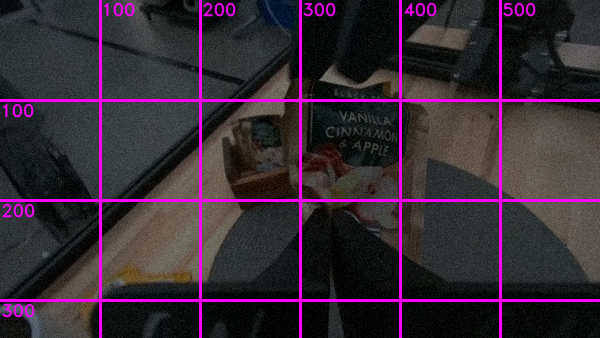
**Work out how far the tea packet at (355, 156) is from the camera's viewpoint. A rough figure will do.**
Looks like 12 cm.

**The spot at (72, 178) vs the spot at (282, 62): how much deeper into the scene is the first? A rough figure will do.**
56 cm farther.

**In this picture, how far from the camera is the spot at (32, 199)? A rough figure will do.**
Estimated at 113 cm.

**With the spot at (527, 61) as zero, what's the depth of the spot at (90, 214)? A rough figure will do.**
Roughly 65 cm.

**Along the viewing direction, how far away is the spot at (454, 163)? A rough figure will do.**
I'd say 40 cm.

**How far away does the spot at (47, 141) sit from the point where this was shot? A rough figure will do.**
Approximately 111 cm.

